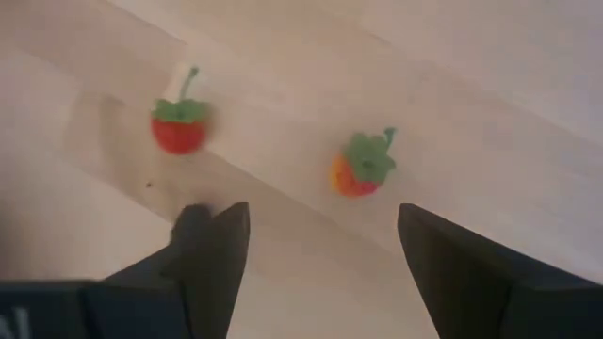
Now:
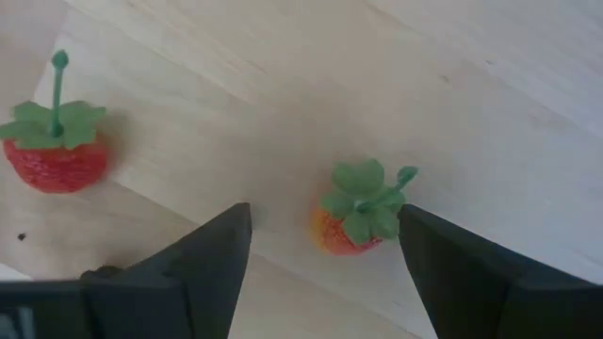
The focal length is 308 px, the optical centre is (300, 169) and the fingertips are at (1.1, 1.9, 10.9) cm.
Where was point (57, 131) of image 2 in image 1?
[179, 115]
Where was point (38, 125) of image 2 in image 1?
[169, 111]
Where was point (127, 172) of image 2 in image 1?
[216, 144]
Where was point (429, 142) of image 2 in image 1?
[407, 114]
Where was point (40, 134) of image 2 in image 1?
[170, 116]
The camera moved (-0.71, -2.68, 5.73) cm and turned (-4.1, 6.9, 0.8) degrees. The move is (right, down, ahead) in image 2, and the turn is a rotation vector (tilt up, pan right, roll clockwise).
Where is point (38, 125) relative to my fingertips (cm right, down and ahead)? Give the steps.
Same point in image 1: (169, 111)
Lens distortion: small
Without the rotation = (169, 111) rotated by (4.1, -6.9, -0.8) degrees = (119, 86)
Shift in x = 119 - 38 = 81 px
Pixels from centre = 119 - 300 = -181 px
Depth = (focal length * move right - pixels from centre * move ahead) / shift = (308 * (-0.71) - (-181) * 5.73) / 81 = (-218.68 - (-1037.13)) / 81 = 818.45 / 81 = 10.1 cm
Right of the camera = (x - centre x) * depth / focal length = (38 - 300) * 10.1 / 308 = -8.6 cm
Down from the camera = (y - centre y) * depth / focal length = (125 - 169) * 10.1 / 308 = -1.4 cm
Offset = (right, down, depth) - fingertips = (-8.6, -1.4, 10.1) - (1.1, 1.9, 10.9) = (-9.7, -3.3, -0.8) cm
Would the fingertips close on that exact spot? no
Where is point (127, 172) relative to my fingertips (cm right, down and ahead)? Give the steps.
Same point in image 1: (216, 144)
Lens distortion: small
Without the rotation = (216, 144) rotated by (4.1, -6.9, -0.8) degrees = (173, 122)
Shift in y = 122 - 172 = -50 px
Pixels from centre = 122 - 169 = -47 px
Depth = (focal length * move down - pixels from centre * move ahead) / shift = (308 * (-2.68) - (-47) * 5.73) / (-50) = (-825.44 - (-269.31)) / (-50) = -556.13 / (-50) = 11.1 cm
Right of the camera = (x - centre x) * depth / focal length = (127 - 300) * 11.1 / 308 = -6.2 cm
Down from the camera = (y - centre y) * depth / focal length = (172 - 169) * 11.1 / 308 = 0.1 cm
Offset = (right, down, depth) - fingertips = (-6.2, 0.1, 11.1) - (1.1, 1.9, 10.9) = (-7.3, -1.8, 0.2) cm
Would the fingertips close on that exact spot? no
